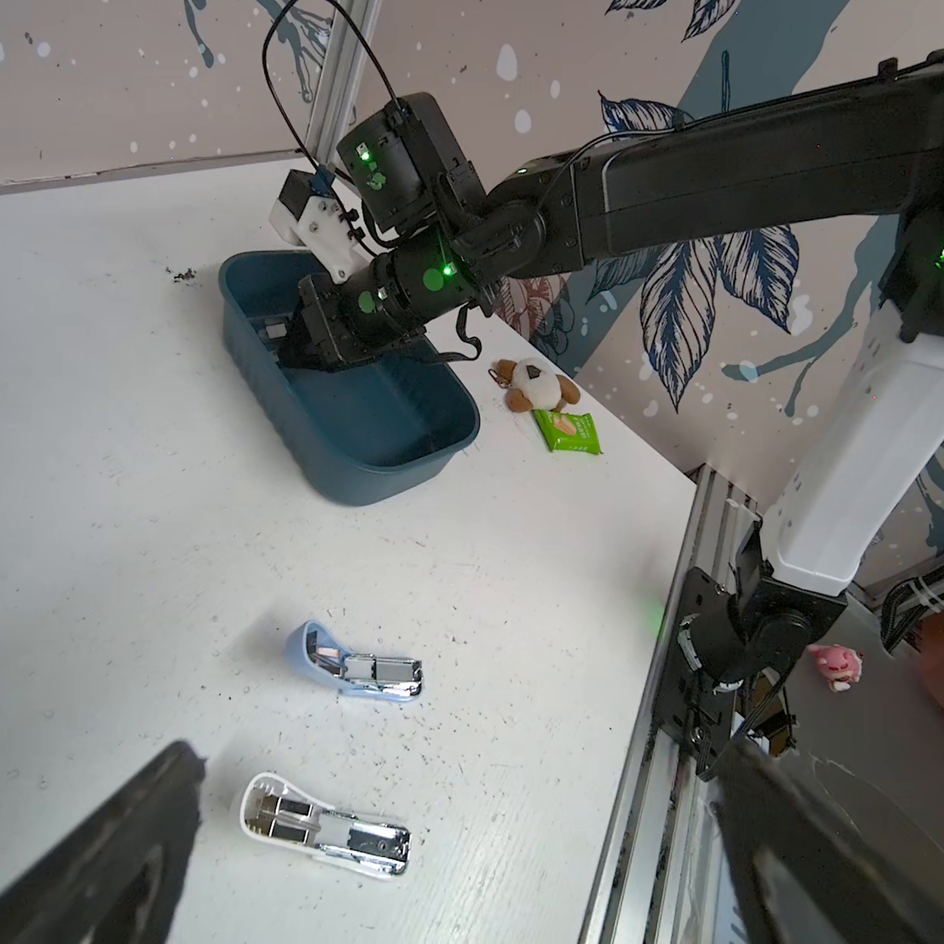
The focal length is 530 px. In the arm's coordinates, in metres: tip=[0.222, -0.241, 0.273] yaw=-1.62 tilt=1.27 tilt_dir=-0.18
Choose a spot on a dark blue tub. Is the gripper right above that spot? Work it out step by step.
Dark blue tub: pixel (374, 424)
Going straight down, the gripper lands at: (236, 931)
Offset right in the image ≈ 0.030 m
Offset up in the image ≈ 0.351 m
Image right, in the arm's axes = (cos(yaw), sin(yaw)) = (cos(-1.62), sin(-1.62)) = (-0.049, -0.999)
Image up, in the arm's axes = (-sin(yaw), cos(yaw)) = (0.999, -0.049)
Move = offset right × image right + offset up × image up = 0.030 × (-0.049, -0.999) + 0.351 × (0.999, -0.049) = (0.349, -0.047) m
Goal = tip + move = (0.222, -0.241) + (0.349, -0.047) = (0.571, -0.288) m
Distance to move = √(0.349² + (-0.047)²) = 0.352 m
Lined up (within 0.02 m)? 0.352 ≥ 0.02, so no
